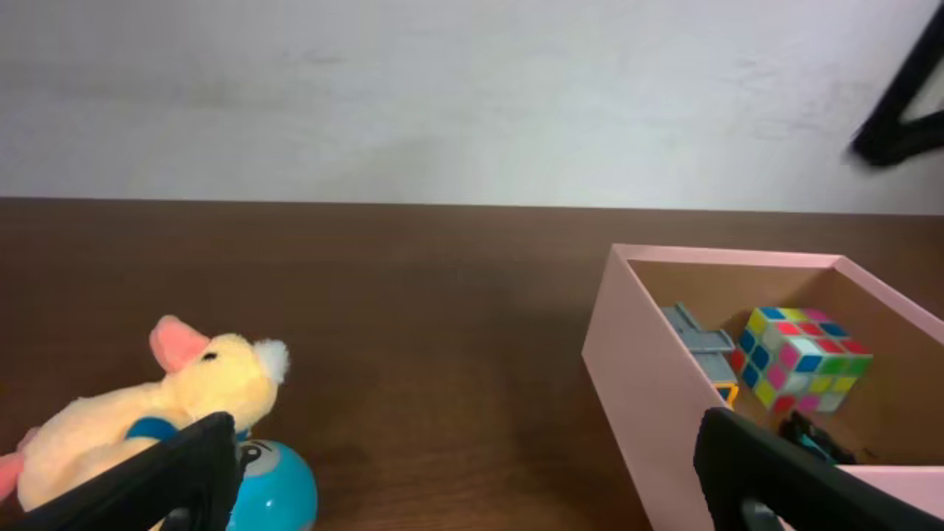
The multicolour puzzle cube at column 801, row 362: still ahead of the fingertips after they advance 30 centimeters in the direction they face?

nope

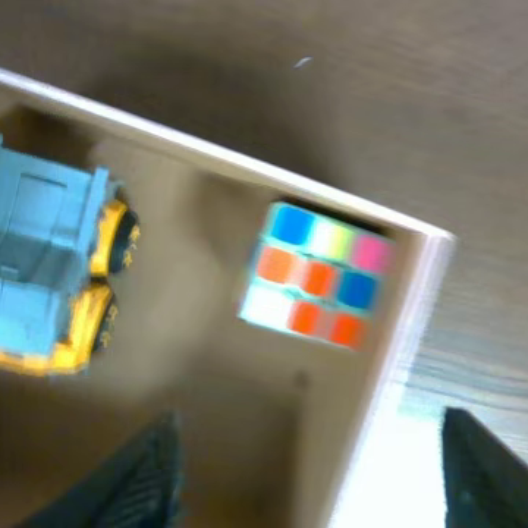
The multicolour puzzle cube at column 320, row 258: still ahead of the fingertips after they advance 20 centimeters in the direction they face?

nope

